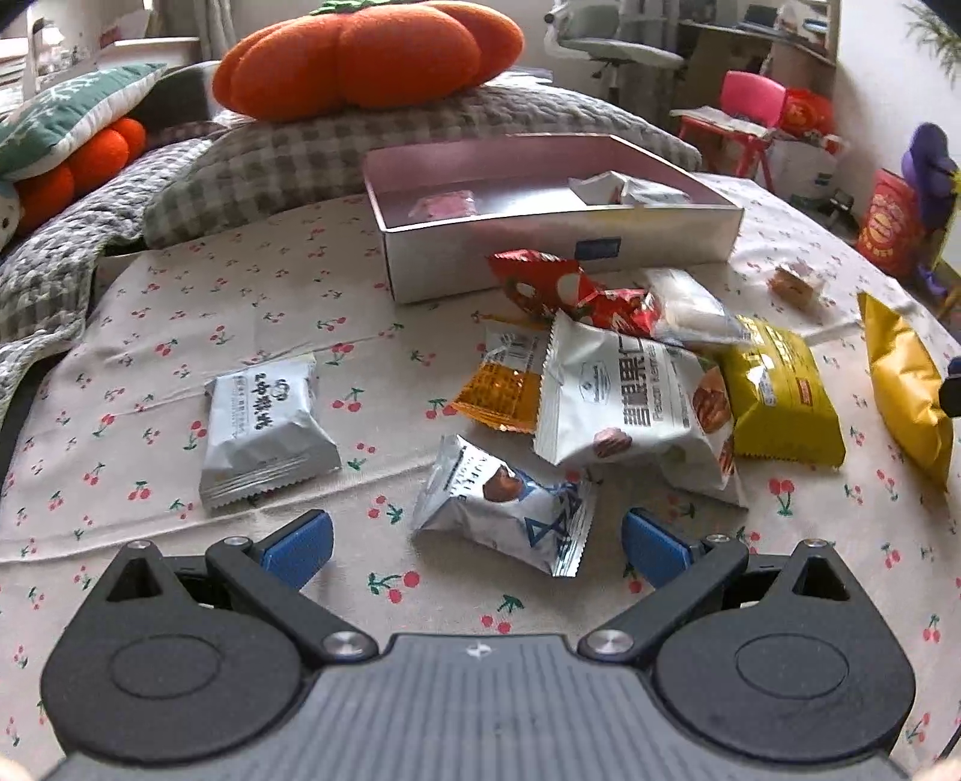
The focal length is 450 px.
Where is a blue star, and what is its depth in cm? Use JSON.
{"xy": [505, 508], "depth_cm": 14.3}
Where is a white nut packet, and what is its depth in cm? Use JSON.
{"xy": [631, 403], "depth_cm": 15.9}
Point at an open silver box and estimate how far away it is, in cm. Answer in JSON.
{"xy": [559, 241], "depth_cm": 24.2}
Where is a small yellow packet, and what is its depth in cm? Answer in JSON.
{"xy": [775, 391], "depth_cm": 16.4}
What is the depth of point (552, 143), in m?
0.377
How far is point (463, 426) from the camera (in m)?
0.190
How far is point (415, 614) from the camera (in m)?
0.135
